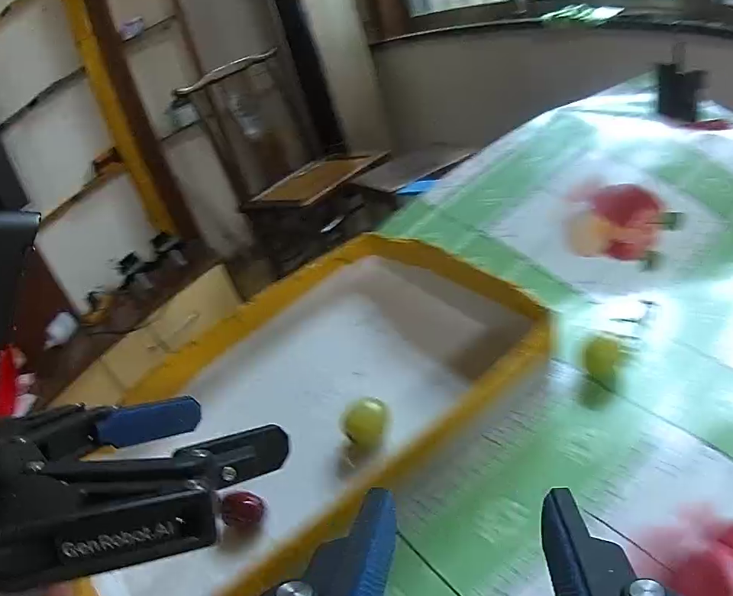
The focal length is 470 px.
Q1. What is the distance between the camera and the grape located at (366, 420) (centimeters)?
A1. 24.3 centimeters.

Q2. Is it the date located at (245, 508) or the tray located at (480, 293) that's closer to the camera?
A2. The date.

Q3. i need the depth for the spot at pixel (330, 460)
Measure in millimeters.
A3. 250 millimeters.

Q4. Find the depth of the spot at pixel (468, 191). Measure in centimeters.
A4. 40.3 centimeters.

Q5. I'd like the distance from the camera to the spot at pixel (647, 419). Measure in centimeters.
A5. 20.4 centimeters.

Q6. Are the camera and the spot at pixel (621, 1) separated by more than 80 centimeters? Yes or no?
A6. Yes.

